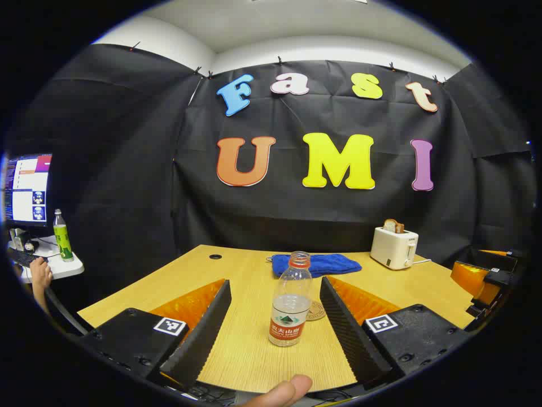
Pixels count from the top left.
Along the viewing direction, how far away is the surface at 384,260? 0.567 m
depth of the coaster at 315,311 0.321 m
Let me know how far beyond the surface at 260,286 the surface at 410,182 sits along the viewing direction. 0.208 m
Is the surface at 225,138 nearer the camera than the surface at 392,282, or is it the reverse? the surface at 392,282
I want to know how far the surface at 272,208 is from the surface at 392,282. 0.600 m
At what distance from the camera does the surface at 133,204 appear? 0.635 m
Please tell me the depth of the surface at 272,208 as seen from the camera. 0.803 m
